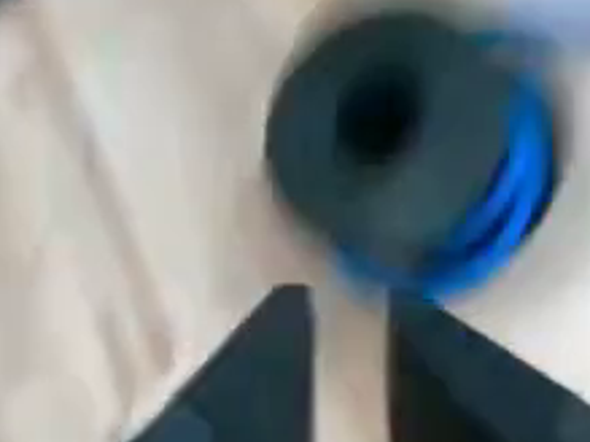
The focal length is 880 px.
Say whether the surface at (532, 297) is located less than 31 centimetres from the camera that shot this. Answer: Yes
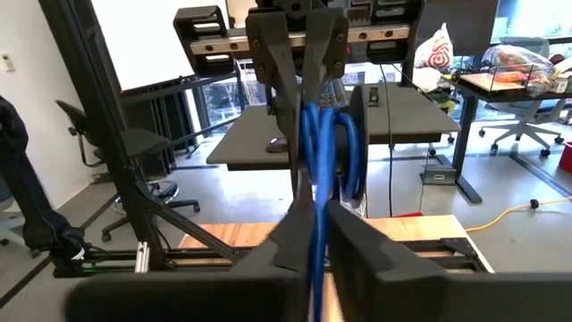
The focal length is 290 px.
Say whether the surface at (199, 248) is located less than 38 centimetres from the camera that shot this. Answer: No
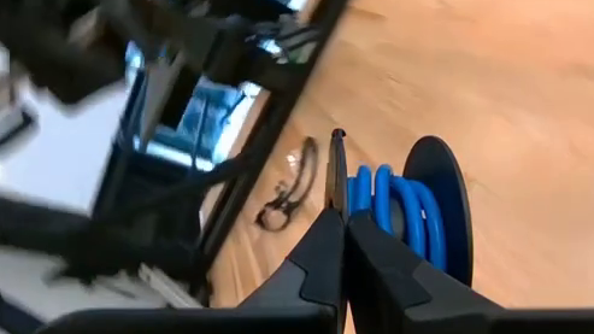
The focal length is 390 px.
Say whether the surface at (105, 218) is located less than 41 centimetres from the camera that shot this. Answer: No
